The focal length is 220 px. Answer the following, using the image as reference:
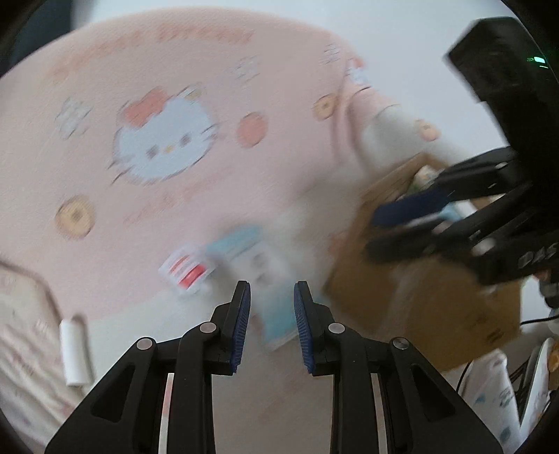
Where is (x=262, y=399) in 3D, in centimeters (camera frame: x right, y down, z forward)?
(-1.7, 20.9, 20.9)

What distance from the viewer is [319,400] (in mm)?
211

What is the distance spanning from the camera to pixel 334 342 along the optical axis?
0.071 m

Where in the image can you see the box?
(419, 297)

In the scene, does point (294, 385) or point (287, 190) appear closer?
point (294, 385)

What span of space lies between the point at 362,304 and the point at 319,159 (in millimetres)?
349

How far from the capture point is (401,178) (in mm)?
269

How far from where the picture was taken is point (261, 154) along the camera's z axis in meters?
0.399

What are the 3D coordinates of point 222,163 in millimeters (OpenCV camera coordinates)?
(-94, -122, 358)

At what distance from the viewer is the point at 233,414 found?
19.1 centimetres

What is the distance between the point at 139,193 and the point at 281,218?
10.30 inches

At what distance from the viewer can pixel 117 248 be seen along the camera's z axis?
0.266 m

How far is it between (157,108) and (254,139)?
0.191m

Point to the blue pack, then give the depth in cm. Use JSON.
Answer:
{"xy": [245, 244], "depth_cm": 31.8}

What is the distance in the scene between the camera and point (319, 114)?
44.6cm

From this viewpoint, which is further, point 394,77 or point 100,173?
point 394,77

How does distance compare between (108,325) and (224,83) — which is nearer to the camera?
(108,325)

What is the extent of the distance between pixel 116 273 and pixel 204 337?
0.296m

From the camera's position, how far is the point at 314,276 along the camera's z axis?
0.339m
